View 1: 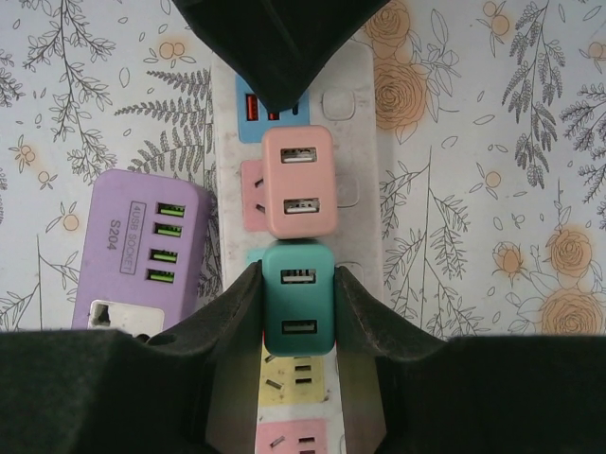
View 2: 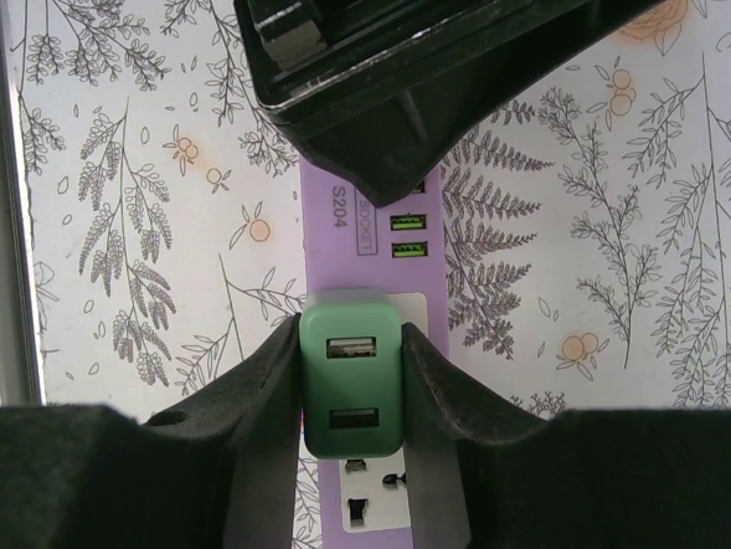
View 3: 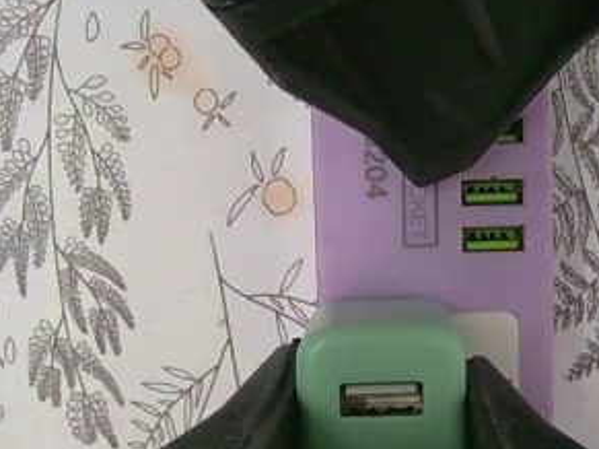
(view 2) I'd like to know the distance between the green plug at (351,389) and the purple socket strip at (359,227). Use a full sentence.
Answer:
Going straight from the green plug at (351,389) to the purple socket strip at (359,227) covers 6.1 centimetres.
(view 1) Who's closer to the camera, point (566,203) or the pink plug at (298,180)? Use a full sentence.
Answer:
Checking point (566,203) against the pink plug at (298,180), the one with less depth is the pink plug at (298,180).
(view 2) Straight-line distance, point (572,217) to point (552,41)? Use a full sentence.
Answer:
Measured in 3D, the distance from point (572,217) to point (552,41) is 11.8 centimetres.
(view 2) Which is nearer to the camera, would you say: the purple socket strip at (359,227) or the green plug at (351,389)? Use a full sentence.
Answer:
From the camera's viewpoint, the closer of the purple socket strip at (359,227) and the green plug at (351,389) is the green plug.
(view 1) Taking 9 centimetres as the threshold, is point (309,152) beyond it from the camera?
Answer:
Yes
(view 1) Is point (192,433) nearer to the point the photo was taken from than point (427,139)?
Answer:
Yes
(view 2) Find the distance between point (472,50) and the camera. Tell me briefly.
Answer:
The depth of point (472,50) is 8.4 centimetres.
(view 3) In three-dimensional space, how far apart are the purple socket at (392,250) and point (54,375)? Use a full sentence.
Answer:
The direct distance between the purple socket at (392,250) and point (54,375) works out to 9.0 centimetres.
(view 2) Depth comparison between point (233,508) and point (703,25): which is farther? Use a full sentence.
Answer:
Out of point (233,508) and point (703,25), the one further from the camera is point (703,25).
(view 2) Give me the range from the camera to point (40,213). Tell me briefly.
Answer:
The depth of point (40,213) is 18.7 centimetres.
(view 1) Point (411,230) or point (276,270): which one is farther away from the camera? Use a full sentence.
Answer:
Measured from the camera, the farther of point (411,230) and point (276,270) is point (411,230).
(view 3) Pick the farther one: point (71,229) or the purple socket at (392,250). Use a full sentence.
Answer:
Comparing the purple socket at (392,250) and point (71,229), the more distant object is point (71,229).
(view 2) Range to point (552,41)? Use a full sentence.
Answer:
The estimated depth of point (552,41) from the camera is 10.1 centimetres.
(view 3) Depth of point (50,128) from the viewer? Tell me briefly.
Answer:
The z-distance from the camera to point (50,128) is 19.8 centimetres.
